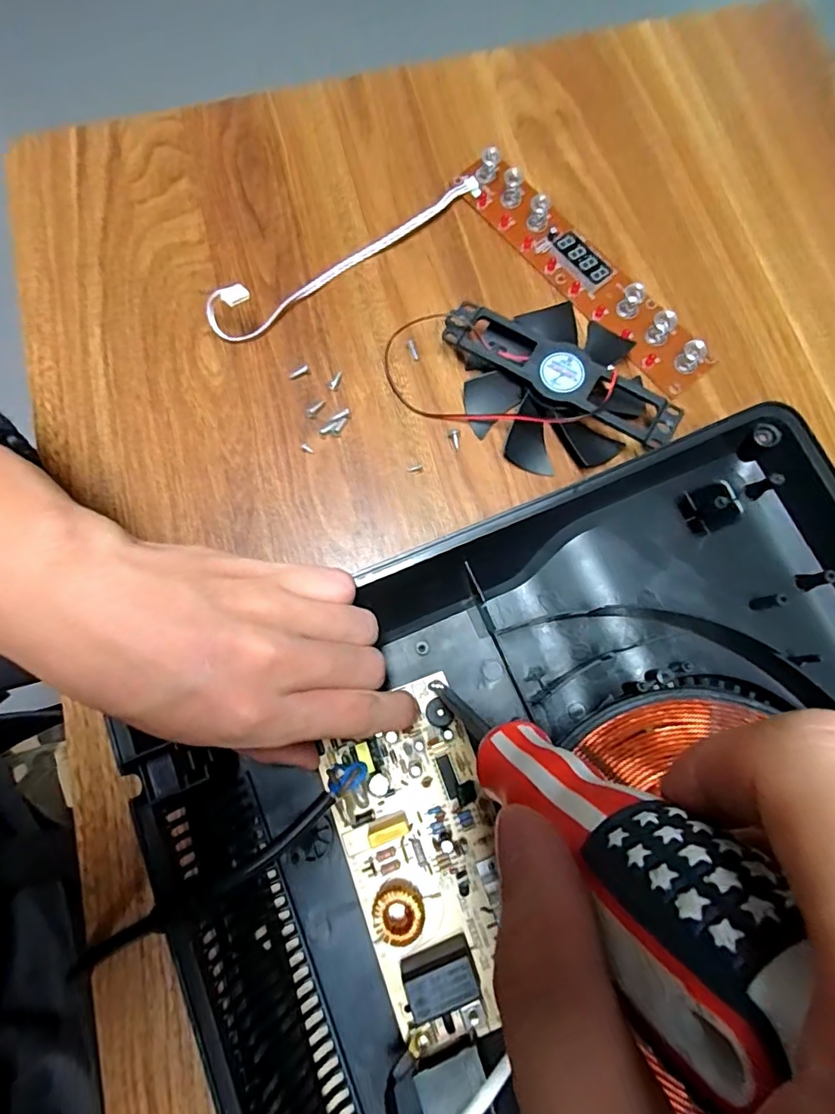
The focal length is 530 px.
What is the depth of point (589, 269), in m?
0.324
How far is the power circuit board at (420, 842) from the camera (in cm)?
23.2
